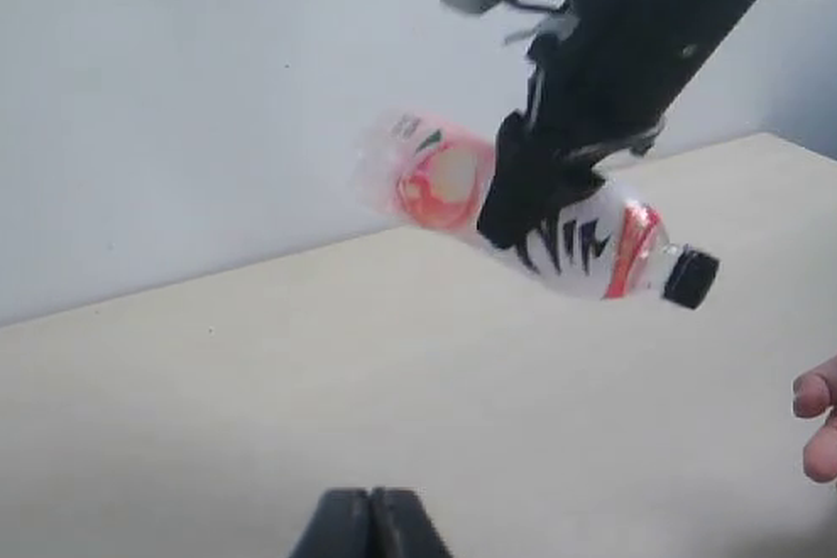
How wide is the black cap, for grasping purposes?
Answer:
1.9 centimeters.
How far is the bottle from me, looking through this camera?
Answer:
37.5 centimeters.
